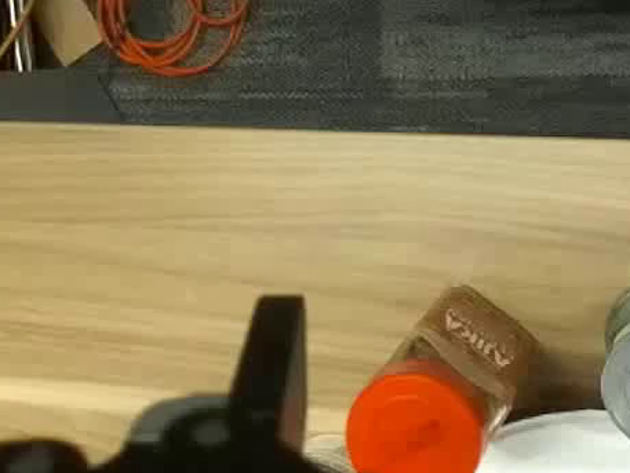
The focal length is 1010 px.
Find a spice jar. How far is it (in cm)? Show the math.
Position in the image: (436, 399)
Endpoints: (389, 362), (489, 435)
Size in pixels = √((489 − 389)² + (435 − 362)²) = 124 px
True size ≈ 3.8 cm
Depth = focal length × true size / size in pixels = 1010 × 3.8 / 124 = 31.0 cm
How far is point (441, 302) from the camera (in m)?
0.382
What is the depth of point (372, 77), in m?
1.503
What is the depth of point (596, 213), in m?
0.397
